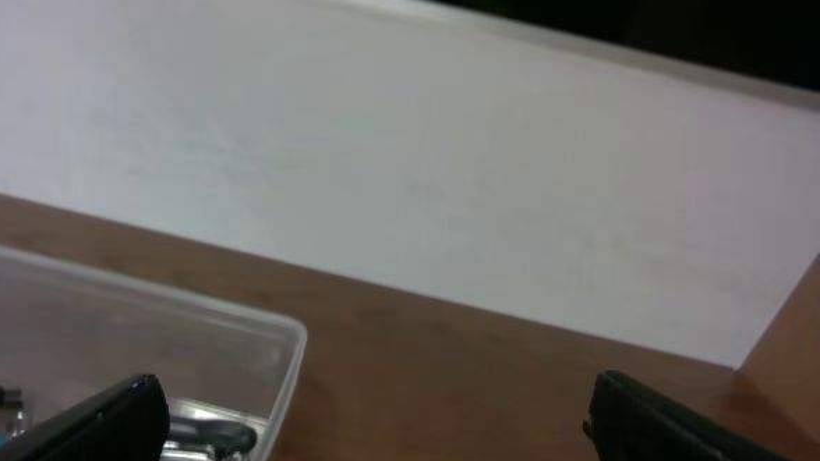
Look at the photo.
(1) How much distance separates the camera from the container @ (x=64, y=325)? Report lengths in centimetres.
Solution: Around 36.3 cm.
(2) Is the gripper to the left of the container in the image?
Solution: Nope.
